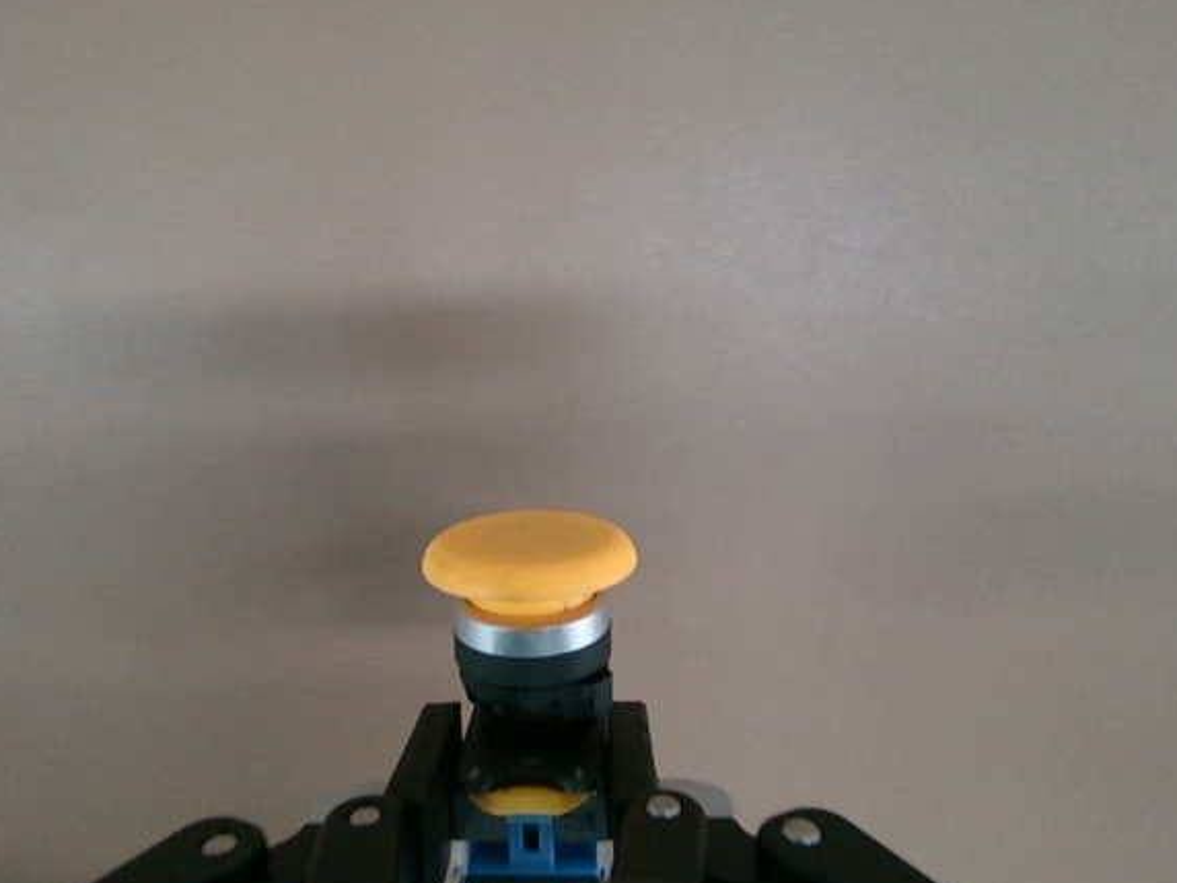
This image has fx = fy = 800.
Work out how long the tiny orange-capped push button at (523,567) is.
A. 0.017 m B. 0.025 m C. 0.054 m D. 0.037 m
D

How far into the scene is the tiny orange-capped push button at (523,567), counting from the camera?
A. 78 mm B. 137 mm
B

